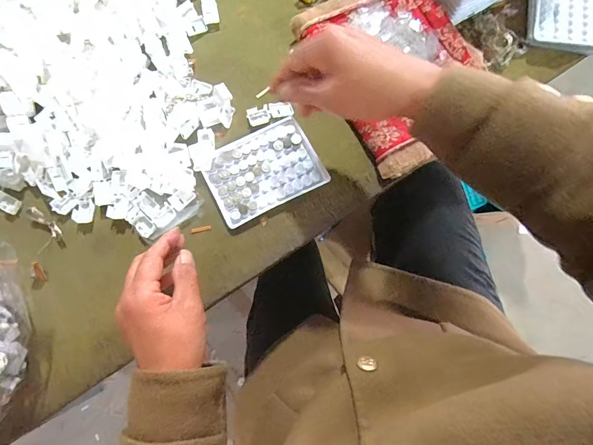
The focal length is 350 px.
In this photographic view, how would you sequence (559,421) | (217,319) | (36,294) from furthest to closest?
(217,319)
(36,294)
(559,421)

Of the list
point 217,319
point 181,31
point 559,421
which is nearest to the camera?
point 559,421

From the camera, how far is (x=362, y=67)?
0.270 metres

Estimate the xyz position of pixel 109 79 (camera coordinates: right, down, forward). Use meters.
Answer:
(-0.220, -0.168, 0.395)

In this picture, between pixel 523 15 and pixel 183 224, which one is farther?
pixel 523 15

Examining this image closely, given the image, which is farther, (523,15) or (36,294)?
(523,15)

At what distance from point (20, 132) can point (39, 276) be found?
16.0 centimetres

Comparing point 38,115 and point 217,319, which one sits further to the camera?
point 217,319

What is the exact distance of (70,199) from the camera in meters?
0.381

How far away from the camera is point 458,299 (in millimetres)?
450

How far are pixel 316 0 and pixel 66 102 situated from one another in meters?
0.338

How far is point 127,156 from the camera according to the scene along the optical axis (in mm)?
382

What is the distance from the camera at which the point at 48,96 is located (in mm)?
376

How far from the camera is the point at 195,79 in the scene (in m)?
0.418

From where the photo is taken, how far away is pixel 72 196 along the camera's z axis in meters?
0.380

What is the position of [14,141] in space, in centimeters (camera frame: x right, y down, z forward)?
(-31.2, -8.9, 36.3)

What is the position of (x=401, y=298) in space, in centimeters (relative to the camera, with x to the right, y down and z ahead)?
(13.5, 9.9, 47.3)

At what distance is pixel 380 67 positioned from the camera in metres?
0.266

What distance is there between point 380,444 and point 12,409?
1.155ft

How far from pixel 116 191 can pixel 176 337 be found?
19.8 centimetres

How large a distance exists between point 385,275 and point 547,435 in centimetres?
30.2

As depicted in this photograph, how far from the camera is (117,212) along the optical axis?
37.8 cm

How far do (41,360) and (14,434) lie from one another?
0.234ft
